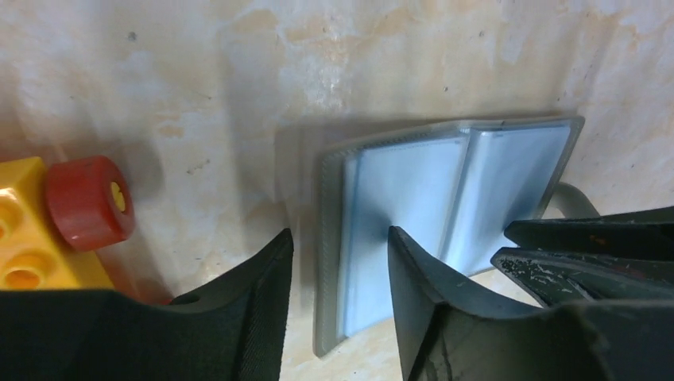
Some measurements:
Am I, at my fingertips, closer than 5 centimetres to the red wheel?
no
